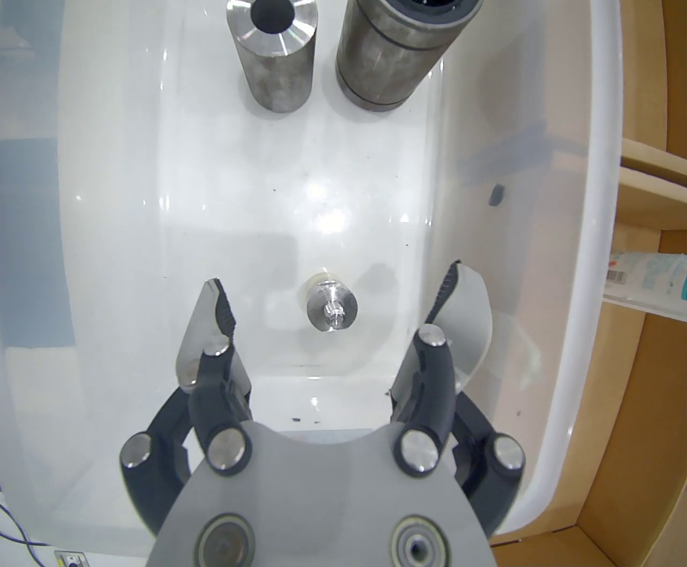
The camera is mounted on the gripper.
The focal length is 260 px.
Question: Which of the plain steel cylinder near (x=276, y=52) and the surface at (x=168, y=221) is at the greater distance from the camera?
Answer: the surface at (x=168, y=221)

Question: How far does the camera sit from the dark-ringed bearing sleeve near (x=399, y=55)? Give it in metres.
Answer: approximately 0.11 m

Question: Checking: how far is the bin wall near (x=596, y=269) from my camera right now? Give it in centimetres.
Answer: approximately 8 cm

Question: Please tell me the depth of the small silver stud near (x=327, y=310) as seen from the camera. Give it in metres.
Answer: approximately 0.12 m

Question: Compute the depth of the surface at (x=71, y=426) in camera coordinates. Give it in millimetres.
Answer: approximately 165 mm

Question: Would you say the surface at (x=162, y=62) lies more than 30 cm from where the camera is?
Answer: no

